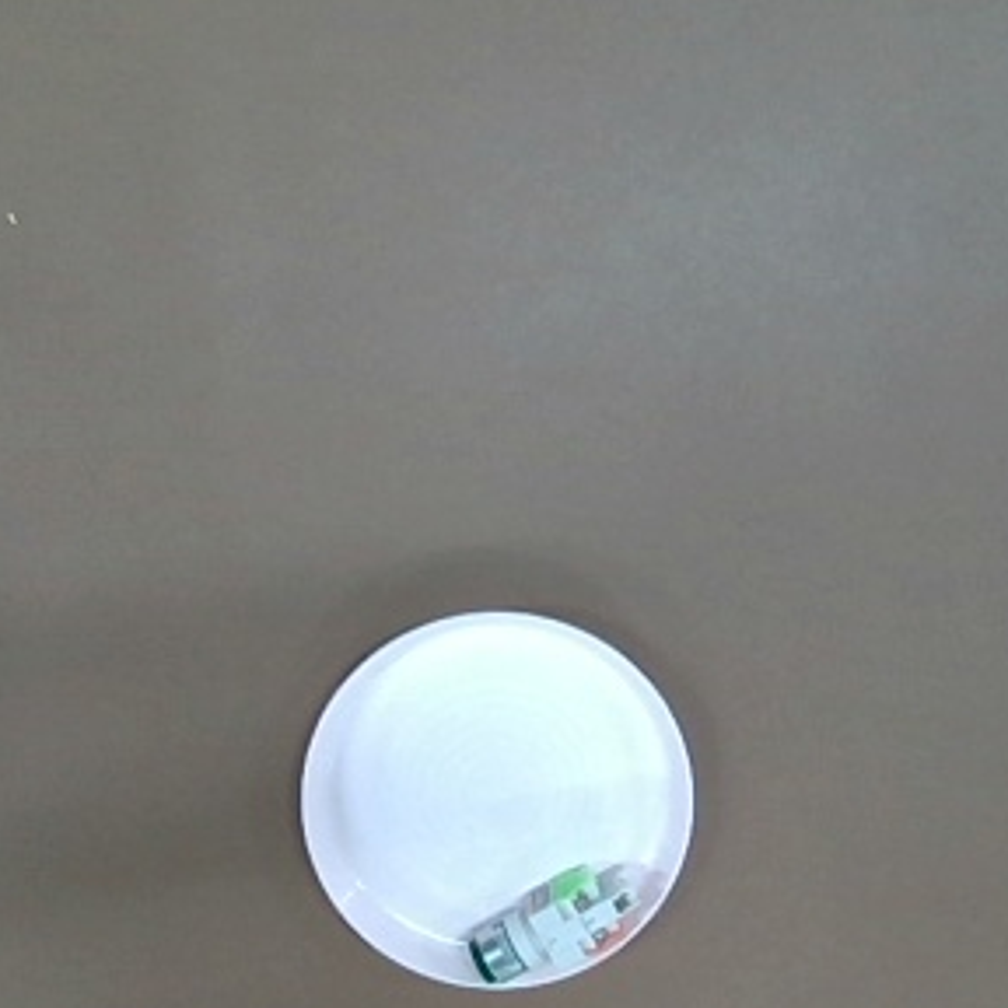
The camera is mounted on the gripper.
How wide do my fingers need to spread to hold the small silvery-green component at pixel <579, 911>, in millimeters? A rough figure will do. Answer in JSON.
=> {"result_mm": 40}
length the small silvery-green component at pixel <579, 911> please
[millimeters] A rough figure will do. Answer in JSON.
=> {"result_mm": 88}
